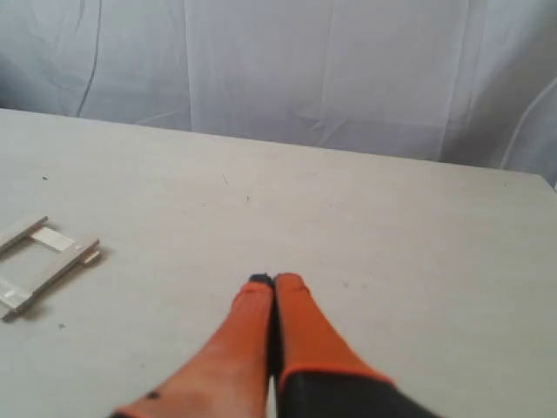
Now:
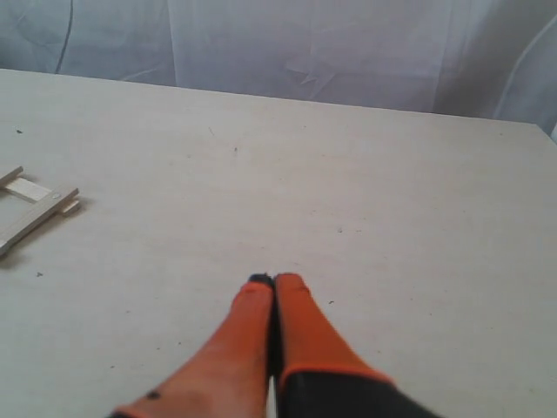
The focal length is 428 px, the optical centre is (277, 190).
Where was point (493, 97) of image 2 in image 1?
[498, 148]
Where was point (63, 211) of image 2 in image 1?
[84, 261]
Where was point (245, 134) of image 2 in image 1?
[258, 183]
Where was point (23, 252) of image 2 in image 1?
[46, 304]
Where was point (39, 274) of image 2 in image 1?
[60, 326]
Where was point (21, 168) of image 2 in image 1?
[46, 218]
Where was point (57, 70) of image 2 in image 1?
[78, 112]
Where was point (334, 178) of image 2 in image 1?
[343, 231]
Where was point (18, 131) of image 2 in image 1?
[44, 178]
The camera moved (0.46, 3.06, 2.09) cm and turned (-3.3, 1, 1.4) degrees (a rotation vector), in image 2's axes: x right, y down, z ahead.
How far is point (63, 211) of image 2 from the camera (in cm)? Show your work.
In image 1: (84, 261)
Lens distortion: small
Without the rotation = (84, 261) rotated by (3.3, -1, -1.4) degrees = (78, 241)
Parallax in y = 241 − 211 = 30 px
Pixels from centre = 241 − 190 = 51 px
Depth = (focal length × move down − pixels from centre × move ahead) / parallax = (428 × 3.06 − 51 × 2.09) / 30 = (1309.68 − 106.59) / 30 = 1203.09 / 30 = 40.1 cm
